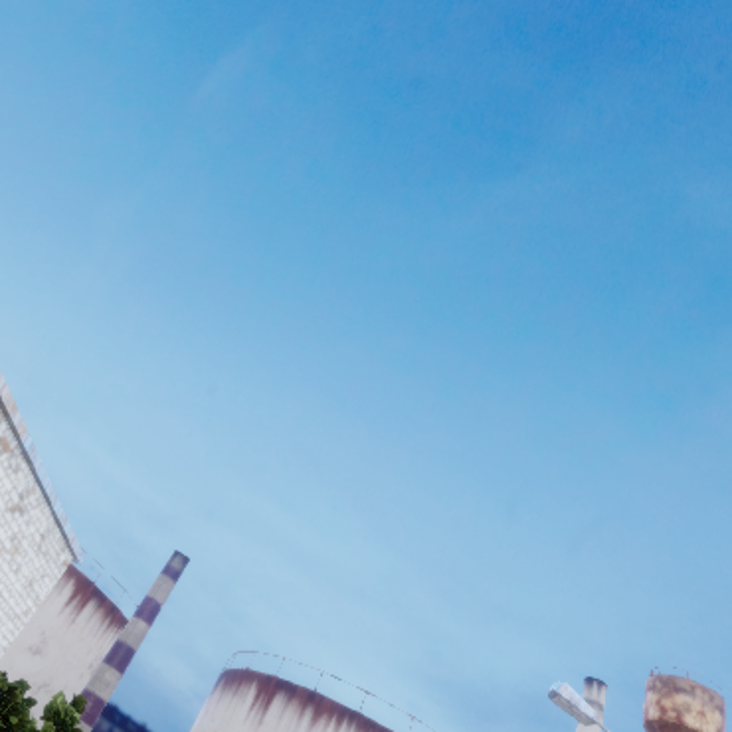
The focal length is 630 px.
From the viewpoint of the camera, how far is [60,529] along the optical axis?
23481mm

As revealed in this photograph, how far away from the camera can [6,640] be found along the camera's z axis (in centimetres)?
2292

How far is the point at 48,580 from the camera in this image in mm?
24325

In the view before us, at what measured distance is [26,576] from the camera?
74.0ft

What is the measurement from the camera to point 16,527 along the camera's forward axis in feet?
67.7

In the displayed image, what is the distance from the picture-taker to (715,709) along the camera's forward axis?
75736 mm

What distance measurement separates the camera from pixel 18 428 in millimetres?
18160

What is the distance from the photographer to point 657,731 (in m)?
75.8
